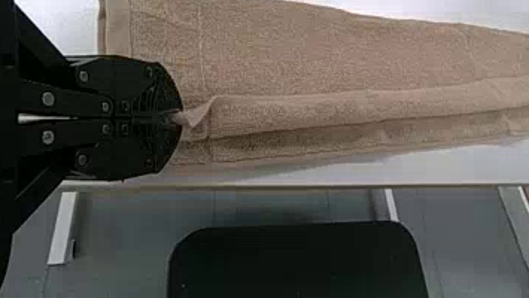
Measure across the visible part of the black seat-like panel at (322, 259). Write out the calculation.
Real size ≈ 57.4 cm
Endpoints: (170, 259), (419, 259)
Size in the image = 419 − 170 = 249 px
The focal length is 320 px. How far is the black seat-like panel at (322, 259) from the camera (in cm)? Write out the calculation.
Distance from the camera = focal length × real size ÷ size in the image = 320 × 57.4 ÷ 249 = 73.8 cm
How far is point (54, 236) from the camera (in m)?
0.814
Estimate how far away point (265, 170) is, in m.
0.242
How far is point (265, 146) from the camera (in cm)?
25.0
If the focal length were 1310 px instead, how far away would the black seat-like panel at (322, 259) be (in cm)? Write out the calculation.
Distance from the camera = focal length × real size ÷ size in the image = 1310 × 57.4 ÷ 249 = 302.0 cm
